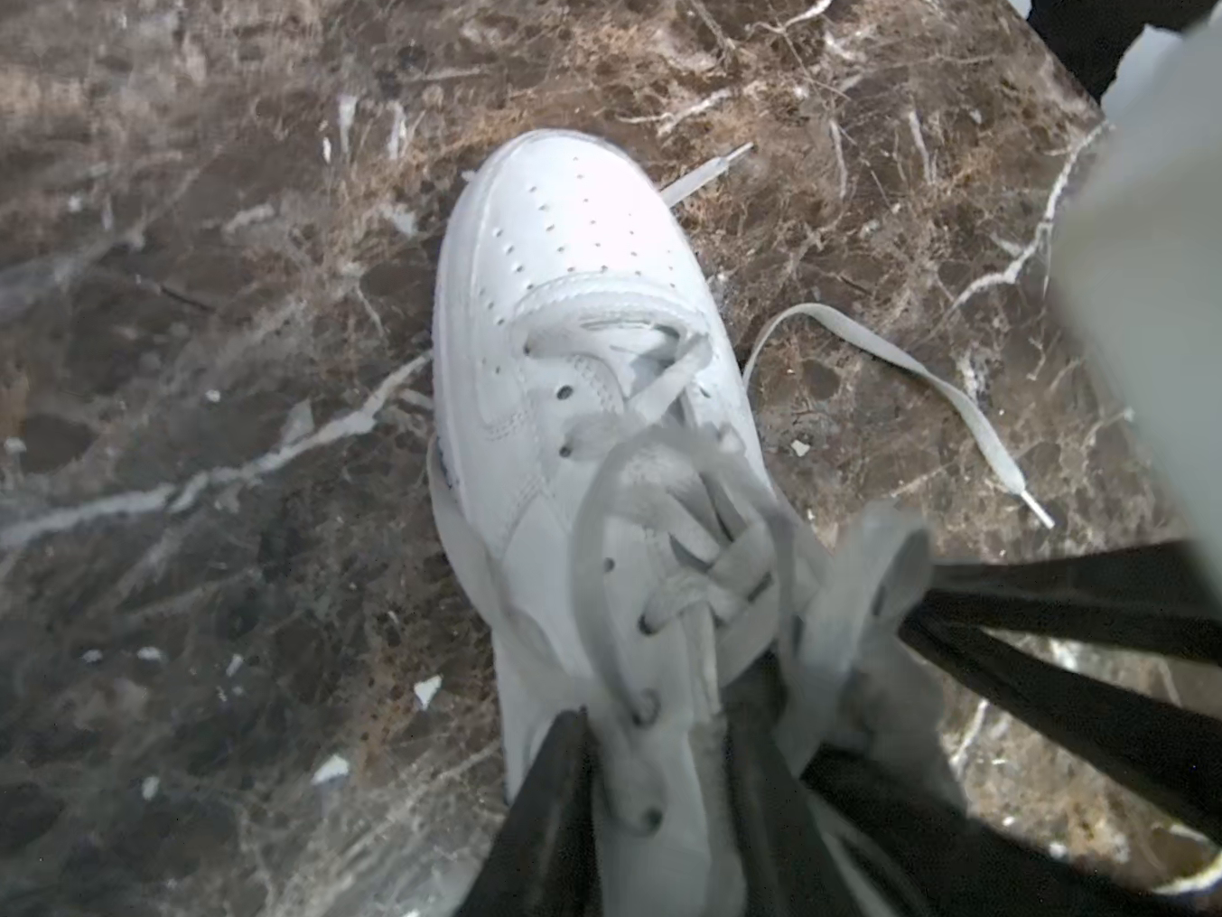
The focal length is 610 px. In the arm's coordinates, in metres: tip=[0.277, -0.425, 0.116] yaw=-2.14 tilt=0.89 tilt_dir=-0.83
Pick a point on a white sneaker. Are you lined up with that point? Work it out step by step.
White sneaker: at (592, 411)
Where the gripper would land, going straight down: (646, 733)
Gap right in the picture ≈ -0.007 m
Gap up in the picture ≈ 0.056 m
Picture right, in the arm's axes = (cos(yaw), sin(yaw)) = (cos(-2.14), sin(-2.14)) = (-0.539, -0.842)
Picture up, in the arm's axes = (-sin(yaw), cos(yaw)) = (0.842, -0.539)
Move = gap right × picture right + gap up × picture up = -0.007 × (-0.539, -0.842) + 0.056 × (0.842, -0.539) = (0.051, -0.024) m
Target = tip + move = (0.277, -0.425) + (0.051, -0.024) = (0.328, -0.449) m
Distance to move = √(0.051² + (-0.024)²) = 0.056 m
Lined up (within 0.02 m)? 0.056 ≥ 0.02, so no
